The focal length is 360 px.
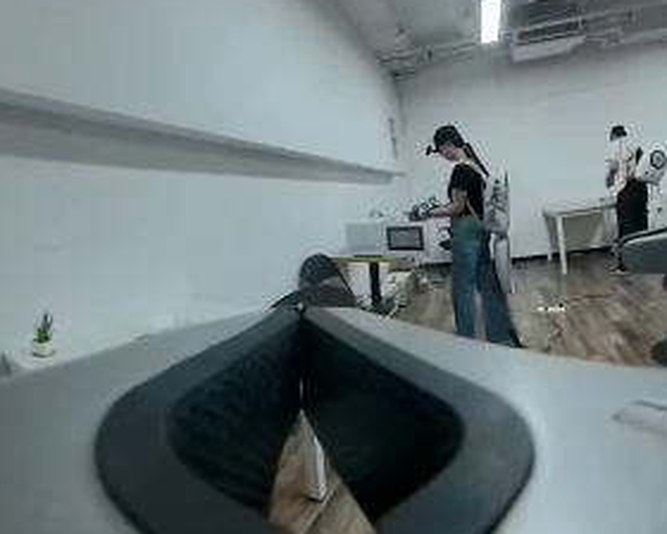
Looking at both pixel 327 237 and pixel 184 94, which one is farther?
pixel 327 237

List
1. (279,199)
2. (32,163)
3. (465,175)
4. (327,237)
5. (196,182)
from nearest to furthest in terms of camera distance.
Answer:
(32,163), (196,182), (279,199), (465,175), (327,237)

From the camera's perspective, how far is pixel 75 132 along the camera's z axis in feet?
3.20

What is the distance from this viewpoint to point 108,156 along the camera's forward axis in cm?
111.6

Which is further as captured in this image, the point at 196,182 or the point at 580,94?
the point at 580,94

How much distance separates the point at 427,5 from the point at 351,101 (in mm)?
1690

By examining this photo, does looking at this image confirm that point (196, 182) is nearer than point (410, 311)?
Yes

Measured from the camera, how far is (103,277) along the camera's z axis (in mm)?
1157

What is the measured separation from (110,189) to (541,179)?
17.336ft

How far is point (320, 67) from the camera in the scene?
245.7cm

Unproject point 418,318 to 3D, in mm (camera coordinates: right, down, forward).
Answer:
(797, 503, 3568)

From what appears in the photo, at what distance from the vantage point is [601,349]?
7.503 ft

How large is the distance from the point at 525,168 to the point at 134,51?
16.955 ft

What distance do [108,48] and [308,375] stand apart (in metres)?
1.26

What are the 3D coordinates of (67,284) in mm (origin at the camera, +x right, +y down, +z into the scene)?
(-846, 113, 1034)

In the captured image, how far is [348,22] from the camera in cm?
321.2

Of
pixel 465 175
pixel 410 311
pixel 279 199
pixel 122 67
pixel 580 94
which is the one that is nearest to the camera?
pixel 122 67

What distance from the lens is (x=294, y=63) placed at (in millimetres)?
2070

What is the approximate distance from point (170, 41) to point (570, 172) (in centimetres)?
531.7

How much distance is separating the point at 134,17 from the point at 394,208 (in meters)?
4.26

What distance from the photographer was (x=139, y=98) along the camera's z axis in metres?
1.03

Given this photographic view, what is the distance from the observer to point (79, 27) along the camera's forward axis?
76.9cm

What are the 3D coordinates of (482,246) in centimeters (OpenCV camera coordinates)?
(104.6, -10.3, 252.6)
